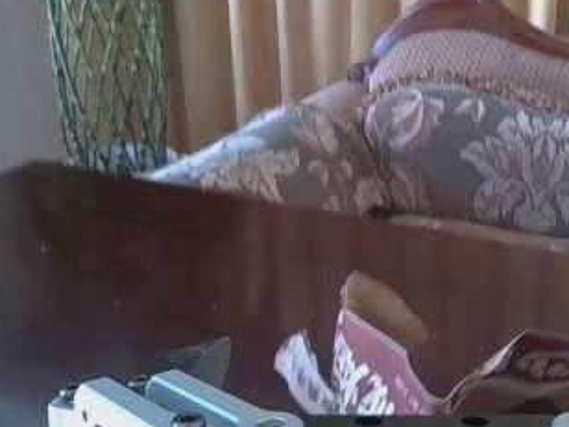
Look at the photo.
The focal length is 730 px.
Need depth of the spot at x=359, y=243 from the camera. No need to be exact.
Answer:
50 centimetres
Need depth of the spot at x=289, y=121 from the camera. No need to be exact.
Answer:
151 centimetres
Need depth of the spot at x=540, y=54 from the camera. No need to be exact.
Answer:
152 centimetres
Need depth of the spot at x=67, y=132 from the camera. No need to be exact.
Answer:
211 centimetres
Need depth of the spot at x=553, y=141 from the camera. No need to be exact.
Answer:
133 centimetres
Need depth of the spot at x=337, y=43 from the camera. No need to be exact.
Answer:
243 centimetres
